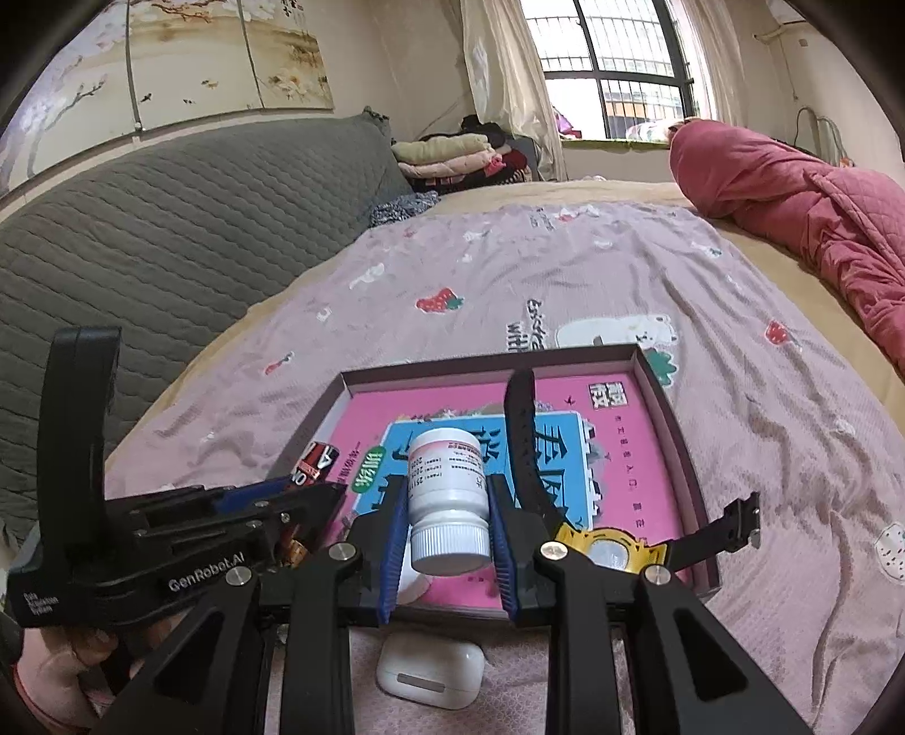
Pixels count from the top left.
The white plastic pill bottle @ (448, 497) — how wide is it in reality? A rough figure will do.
25 millimeters
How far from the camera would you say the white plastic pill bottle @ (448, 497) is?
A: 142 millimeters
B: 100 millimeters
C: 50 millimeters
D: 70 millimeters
B
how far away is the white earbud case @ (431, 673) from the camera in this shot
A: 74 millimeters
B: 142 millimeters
B
